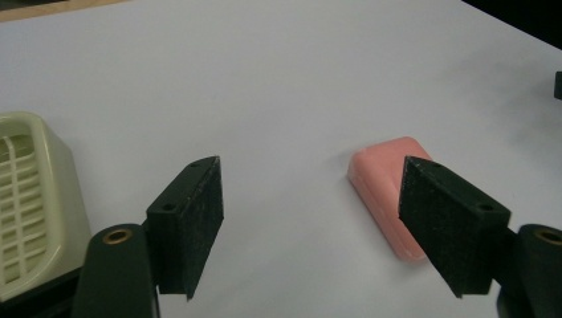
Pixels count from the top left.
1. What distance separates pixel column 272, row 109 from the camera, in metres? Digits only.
0.250
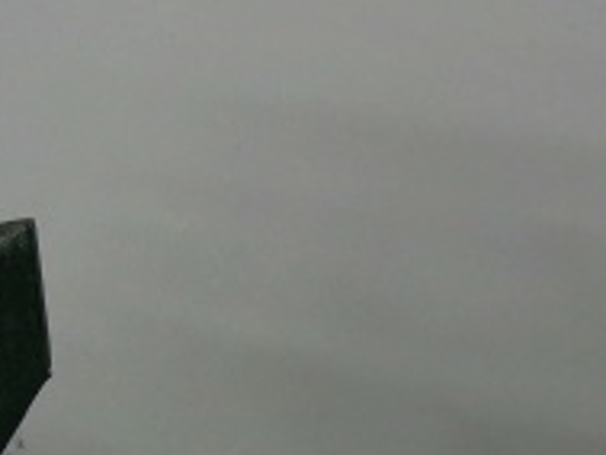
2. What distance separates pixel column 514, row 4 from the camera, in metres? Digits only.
0.191
